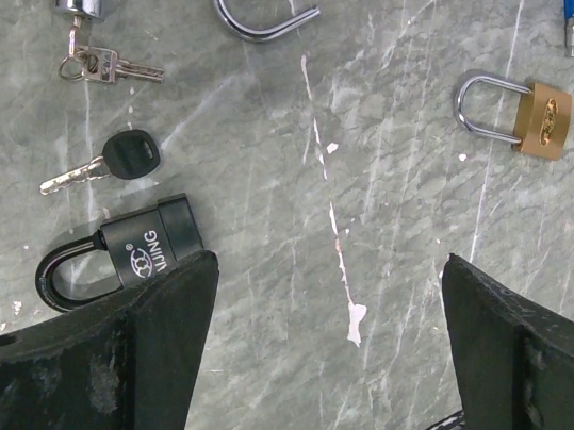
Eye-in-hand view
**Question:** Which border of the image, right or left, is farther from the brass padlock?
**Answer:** left

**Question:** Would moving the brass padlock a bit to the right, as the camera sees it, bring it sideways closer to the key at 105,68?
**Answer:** no

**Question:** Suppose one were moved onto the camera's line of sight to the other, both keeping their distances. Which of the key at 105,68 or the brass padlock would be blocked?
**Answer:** the brass padlock

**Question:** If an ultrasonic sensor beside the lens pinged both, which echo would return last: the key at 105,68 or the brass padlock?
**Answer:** the brass padlock

